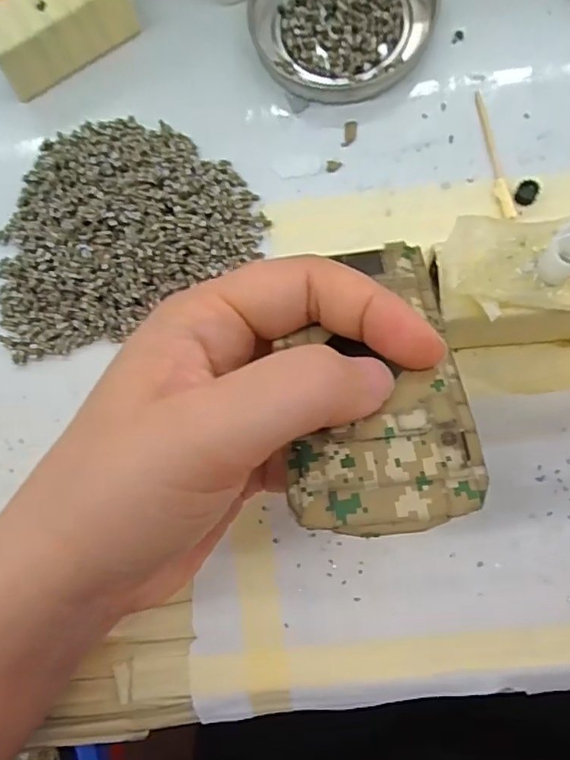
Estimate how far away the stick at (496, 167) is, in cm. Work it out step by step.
Opposite edges: (474, 94), (512, 219)
Actual size ≈ 5.4 cm
Apparent size = √((512 − 474)² + (219 − 94)²) = 131 px
Focal length ≈ 580 px
Distance from the camera = focal length × actual size / apparent size = 580 × 5.4 / 131 = 23.9 cm
